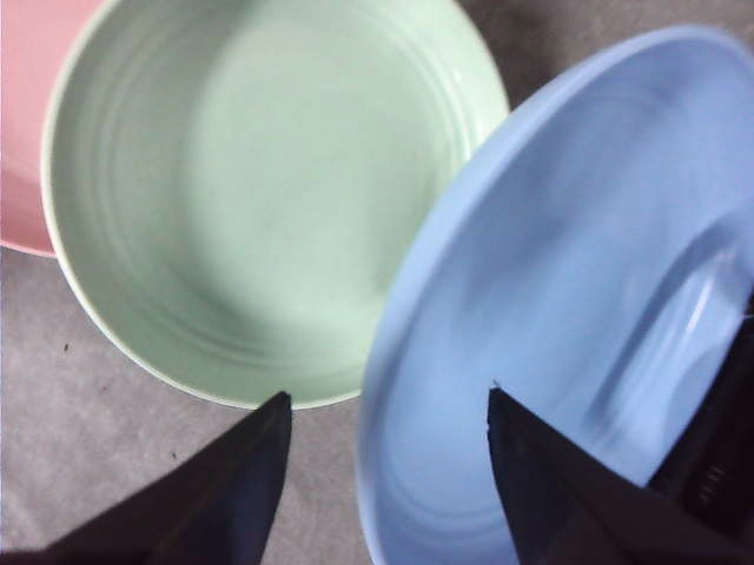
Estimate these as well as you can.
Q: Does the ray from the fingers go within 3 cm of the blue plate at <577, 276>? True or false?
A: false
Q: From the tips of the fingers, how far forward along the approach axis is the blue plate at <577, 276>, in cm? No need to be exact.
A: 8
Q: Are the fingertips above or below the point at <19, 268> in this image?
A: below
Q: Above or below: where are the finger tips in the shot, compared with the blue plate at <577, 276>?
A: below
